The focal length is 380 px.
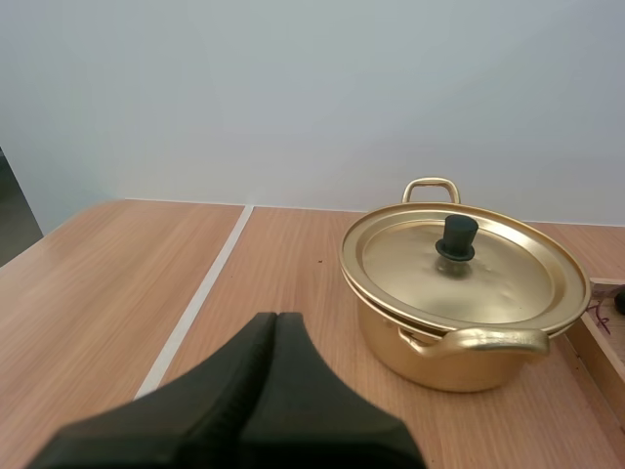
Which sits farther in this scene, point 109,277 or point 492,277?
point 109,277

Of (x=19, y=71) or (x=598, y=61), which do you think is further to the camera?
(x=19, y=71)

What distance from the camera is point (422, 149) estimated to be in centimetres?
44.8

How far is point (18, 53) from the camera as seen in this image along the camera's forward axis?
43.7cm

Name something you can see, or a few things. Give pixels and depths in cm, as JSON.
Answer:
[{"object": "black knob", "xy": [455, 237], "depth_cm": 26.3}]

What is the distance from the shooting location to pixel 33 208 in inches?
21.80

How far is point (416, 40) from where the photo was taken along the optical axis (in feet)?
1.280

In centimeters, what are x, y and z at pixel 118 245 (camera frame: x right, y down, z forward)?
(-22.3, 1.3, 42.0)

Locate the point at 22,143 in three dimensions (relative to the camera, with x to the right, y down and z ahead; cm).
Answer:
(-39.3, -12.0, 49.8)

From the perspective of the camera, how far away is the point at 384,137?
44.5 centimetres

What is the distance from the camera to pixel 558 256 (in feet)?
0.918

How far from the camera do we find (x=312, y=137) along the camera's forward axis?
0.454 m

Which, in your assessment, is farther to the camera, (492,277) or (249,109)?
(249,109)

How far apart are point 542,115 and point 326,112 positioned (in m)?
0.238

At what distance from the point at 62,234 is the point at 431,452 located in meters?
0.444

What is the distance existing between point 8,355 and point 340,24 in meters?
0.415

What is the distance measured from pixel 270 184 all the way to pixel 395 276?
276 millimetres

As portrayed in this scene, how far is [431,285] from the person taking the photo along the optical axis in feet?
0.810
